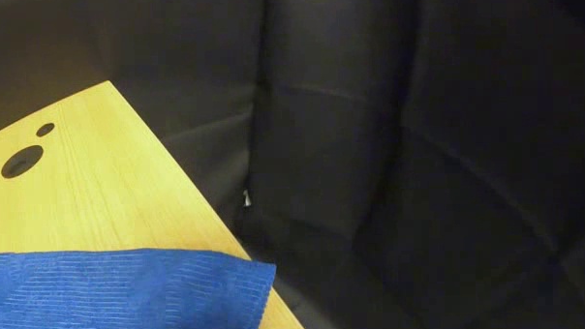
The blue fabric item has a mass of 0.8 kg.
Prompt: Am I right that the yellow wooden table at 80,189 is closer to the camera than the spot at 242,44, or not? (Y/N)
Response: Y

Prompt: Estimate the extra distance from the camera to the spot at 385,187 compared with the blue ribbed sleeve at 42,324. A rough figure will do. Reply in plain English.
Response: Roughly 41 centimetres farther from the camera.

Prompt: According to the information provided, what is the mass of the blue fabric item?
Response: 0.8 kg

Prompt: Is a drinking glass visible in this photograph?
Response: No, there is no drinking glass in view.

Prompt: Estimate how far from the lens the spot at 278,237 is. A rough figure will do. Reply in plain English.
Response: 73 centimetres, roughly.

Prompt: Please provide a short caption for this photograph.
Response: A blue ribbed fabric item lies on a light wooden surface in front of dark drapery.

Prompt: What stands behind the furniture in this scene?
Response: Dark, creased fabric

Prompt: camera to the spot at 401,130 distance pls
A rough figure will do. Reply in plain English.
Response: Maybe 47 centimetres.

